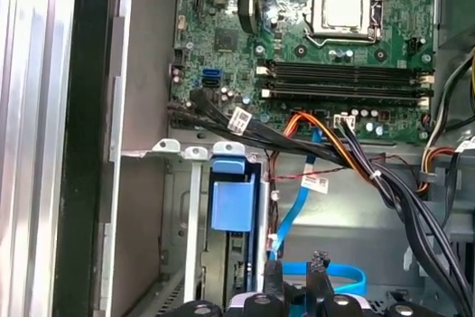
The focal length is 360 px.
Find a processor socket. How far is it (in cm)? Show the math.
Location: (339, 13)
Opposite edges: (305, 15), (381, 15)
Size in pixels = 381 - 305 = 76 px
Actual size: about 7.1 cm
Distance from the camera = focal length * actual size / size in pixels = 360 * 7.1 / 76 = 33.6 cm
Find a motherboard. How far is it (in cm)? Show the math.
Location: (304, 13)
Opposite edges: (176, 23), (433, 29)
Size in pixels = sqrt((433 - 176)^2 + (29 - 23)^2) = 257 px
Actual size: about 24.1 cm
Distance from the camera = focal length * actual size / size in pixels = 360 * 24.1 / 257 = 33.8 cm
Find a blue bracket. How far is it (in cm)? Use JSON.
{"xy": [234, 197], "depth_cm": 19.3}
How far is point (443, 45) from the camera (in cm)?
33.8
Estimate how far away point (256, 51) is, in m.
0.333
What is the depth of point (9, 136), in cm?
35.6
